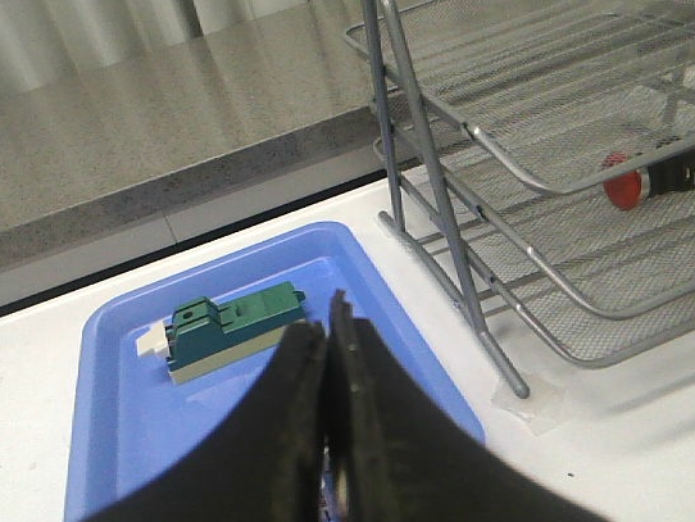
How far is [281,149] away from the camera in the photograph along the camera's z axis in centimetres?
68.0

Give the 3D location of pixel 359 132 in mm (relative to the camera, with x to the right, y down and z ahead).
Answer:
(14, -144, 699)

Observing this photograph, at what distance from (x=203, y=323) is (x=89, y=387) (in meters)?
0.105

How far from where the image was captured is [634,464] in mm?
382

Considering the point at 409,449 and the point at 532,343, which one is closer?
the point at 409,449

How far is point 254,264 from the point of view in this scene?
61.2 centimetres

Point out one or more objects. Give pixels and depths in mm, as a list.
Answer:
- green block (230,326): 520 mm
- rack (454,226): 439 mm

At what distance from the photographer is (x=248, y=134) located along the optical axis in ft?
2.289

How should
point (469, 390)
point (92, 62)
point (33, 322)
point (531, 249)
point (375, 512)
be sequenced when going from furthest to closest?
1. point (92, 62)
2. point (33, 322)
3. point (469, 390)
4. point (531, 249)
5. point (375, 512)

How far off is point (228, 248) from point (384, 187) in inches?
7.41

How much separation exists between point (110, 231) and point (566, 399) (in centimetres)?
48.8

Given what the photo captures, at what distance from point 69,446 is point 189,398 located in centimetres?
9.1

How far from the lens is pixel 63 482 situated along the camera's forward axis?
0.473m

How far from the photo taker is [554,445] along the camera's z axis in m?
0.404

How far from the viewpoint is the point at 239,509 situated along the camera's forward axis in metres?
0.064

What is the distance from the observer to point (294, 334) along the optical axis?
0.111 m

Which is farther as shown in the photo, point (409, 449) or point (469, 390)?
point (469, 390)

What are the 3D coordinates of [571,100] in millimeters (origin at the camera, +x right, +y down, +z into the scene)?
(163, -117, 459)
